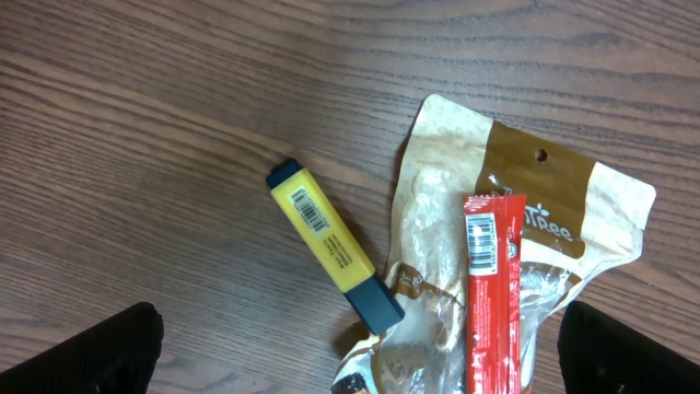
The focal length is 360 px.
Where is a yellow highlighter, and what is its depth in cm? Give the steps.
Position in the image: (300, 197)
Edge pixels: (279, 168), (391, 326)
Span in the image = √((391 - 279)² + (326 - 168)²) = 194 px
Physical span ≈ 11.6 cm
Distance = focal length · physical span / span in the image = 360 · 11.6 / 194 = 21.5 cm
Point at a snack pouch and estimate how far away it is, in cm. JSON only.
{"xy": [470, 157], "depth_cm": 20.2}
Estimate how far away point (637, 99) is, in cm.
21.3
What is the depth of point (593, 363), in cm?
7.9
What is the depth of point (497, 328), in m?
0.193
